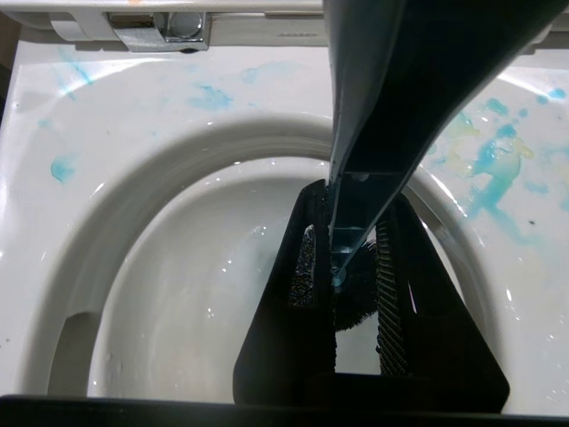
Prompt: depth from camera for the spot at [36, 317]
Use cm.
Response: ~25.3 centimeters

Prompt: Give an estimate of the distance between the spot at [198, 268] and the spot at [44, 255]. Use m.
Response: ~0.129 meters

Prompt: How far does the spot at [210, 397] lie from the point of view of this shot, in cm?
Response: ~35.4 centimeters

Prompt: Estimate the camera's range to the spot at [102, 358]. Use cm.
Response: ~30.8 centimeters

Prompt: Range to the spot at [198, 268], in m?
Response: ~0.359 meters

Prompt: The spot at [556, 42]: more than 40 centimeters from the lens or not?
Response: No

